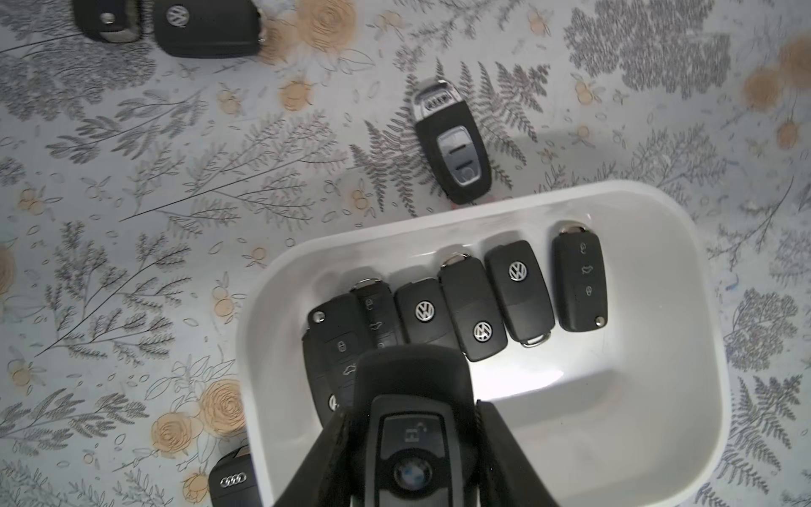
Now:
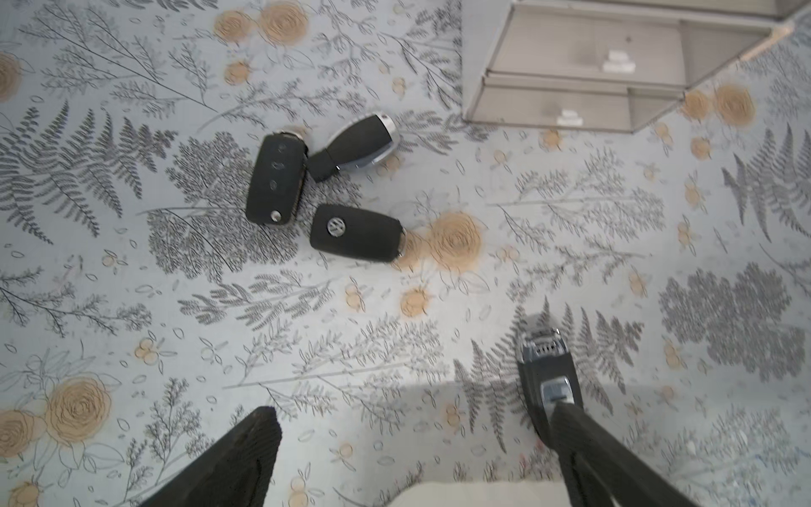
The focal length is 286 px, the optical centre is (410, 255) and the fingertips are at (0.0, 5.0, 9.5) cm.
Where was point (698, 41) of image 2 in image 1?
out of view
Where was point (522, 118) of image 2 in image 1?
out of view
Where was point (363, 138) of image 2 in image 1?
out of view
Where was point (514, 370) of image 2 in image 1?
[415, 142]
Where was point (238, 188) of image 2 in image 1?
[70, 11]
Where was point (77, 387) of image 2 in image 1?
out of view
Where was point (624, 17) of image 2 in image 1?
out of view
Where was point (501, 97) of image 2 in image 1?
out of view
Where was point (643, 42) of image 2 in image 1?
out of view
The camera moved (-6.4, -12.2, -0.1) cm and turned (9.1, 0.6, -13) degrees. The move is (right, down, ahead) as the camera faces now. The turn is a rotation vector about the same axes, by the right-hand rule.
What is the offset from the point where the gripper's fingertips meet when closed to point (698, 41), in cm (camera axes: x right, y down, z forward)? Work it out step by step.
Same point in image 1: out of view, so can't triangulate
Depth: about 17.0 cm
Right of the camera: about 17.2 cm
Down from the camera: about -12.0 cm
From the fingertips = (right, down, depth) - fingertips = (17.2, -12.0, 17.0) - (0.0, 5.0, 9.5) = (17.2, -17.0, 7.5) cm
Between the fingers? no
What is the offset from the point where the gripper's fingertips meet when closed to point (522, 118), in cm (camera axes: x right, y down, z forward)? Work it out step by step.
Same point in image 1: out of view, so can't triangulate
Depth: about 23.0 cm
Right of the camera: about 9.1 cm
Down from the camera: about -10.3 cm
From the fingertips = (right, down, depth) - fingertips = (9.1, -10.3, 23.0) - (0.0, 5.0, 9.5) = (9.1, -15.3, 13.5) cm
Between the fingers? no
